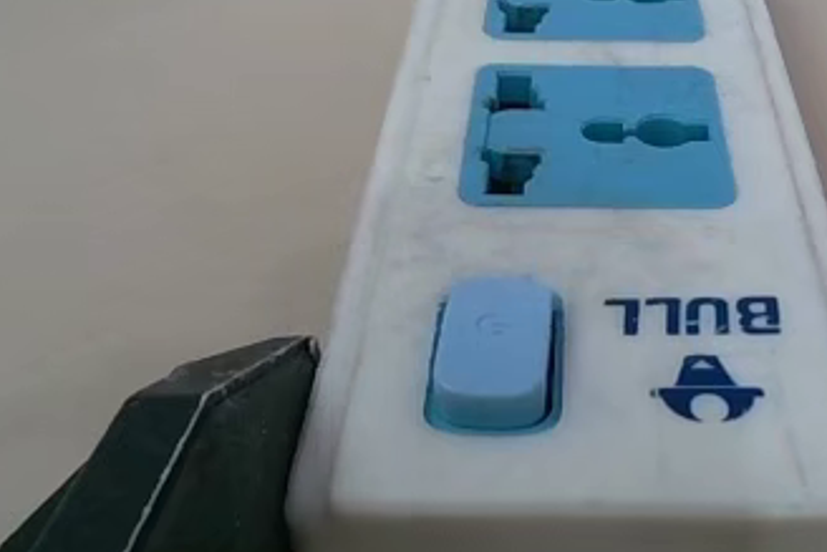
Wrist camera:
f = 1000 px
Judging by the image, how wide do you think the switch is? Give it in centimeters. Return JSON. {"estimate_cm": 1.2}
